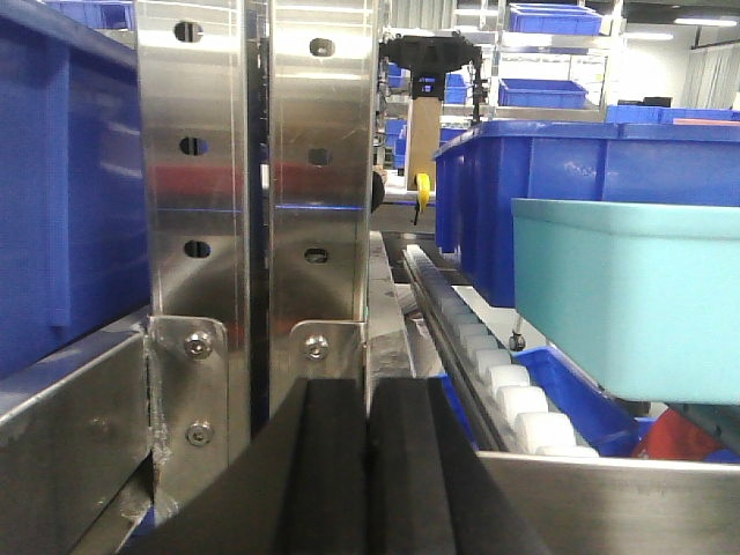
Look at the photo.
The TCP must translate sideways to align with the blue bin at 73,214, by 0.135 m to the left.
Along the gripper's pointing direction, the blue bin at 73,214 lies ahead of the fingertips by 0.168 m.
